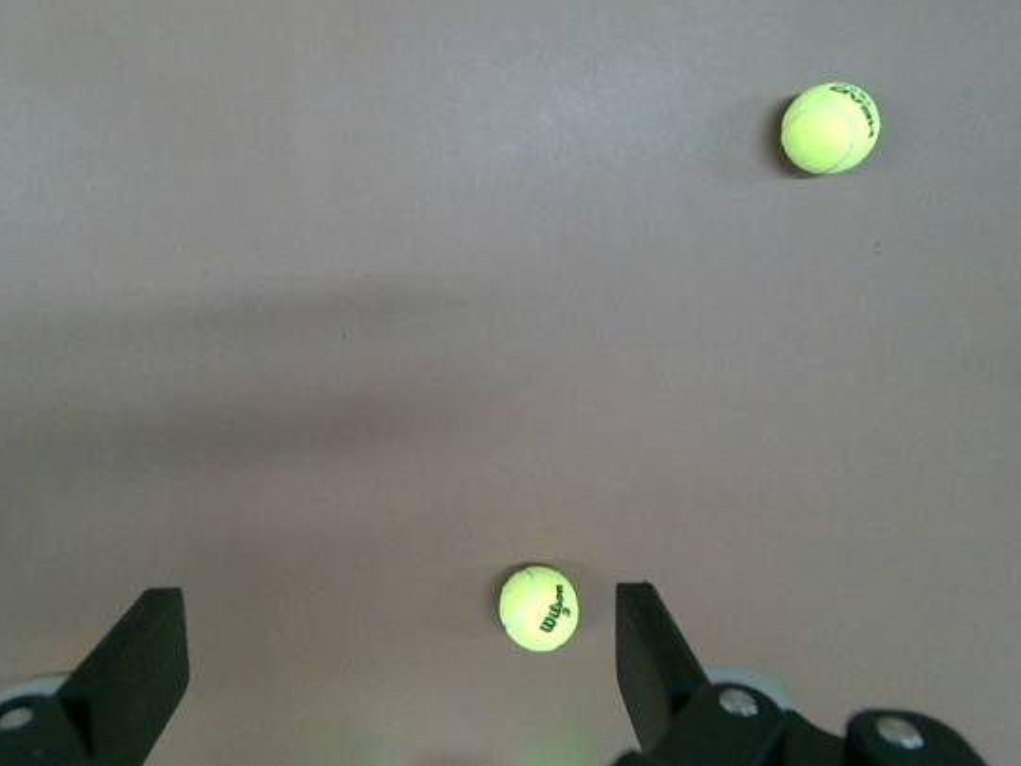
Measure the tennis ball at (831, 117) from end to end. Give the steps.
True size ~ 6.4 cm
Edge pixels: (831, 83), (831, 172)
Size in the image = 172 - 83 = 89 px
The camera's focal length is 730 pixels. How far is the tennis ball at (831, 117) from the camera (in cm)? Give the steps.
Depth = focal length * true size / size in the image = 730 * 6.4 / 89 = 52.5 cm
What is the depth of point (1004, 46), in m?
0.56
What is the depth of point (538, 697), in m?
0.68
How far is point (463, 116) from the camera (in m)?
0.59
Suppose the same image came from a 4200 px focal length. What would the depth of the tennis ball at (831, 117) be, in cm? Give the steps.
Depth = focal length * true size / size in the image = 4200 * 6.4 / 89 = 302.0 cm
